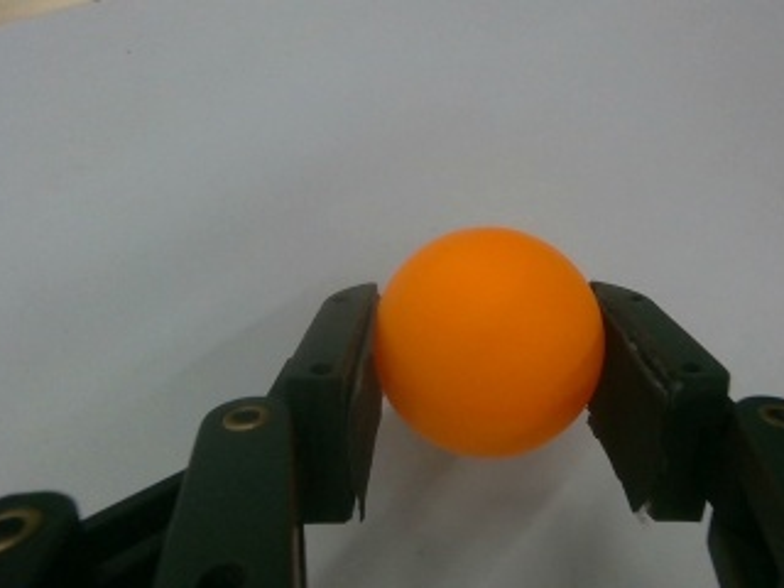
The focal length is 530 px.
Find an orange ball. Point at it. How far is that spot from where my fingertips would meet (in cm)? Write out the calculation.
Where the fingertips would meet: pixel (476, 329), depth ≈ 11.4 cm
Orange ball: pixel (491, 327), depth ≈ 7.8 cm
Forward = object depth - fingertip depth = 7.8 - 11.4 = -3.6 cm
Right of the fingertips ≈ -0.1 cm
Down from the fingertips ≈ -0.3 cm
Straight-line distance = sqrt(forward^2 + right^2 + down^2) = sqrt((-3.6)^2 + (-0.1)^2 + (-0.3)^2) = 3.6 cm
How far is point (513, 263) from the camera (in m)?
0.082
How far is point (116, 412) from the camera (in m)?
0.121
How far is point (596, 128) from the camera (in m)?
0.190
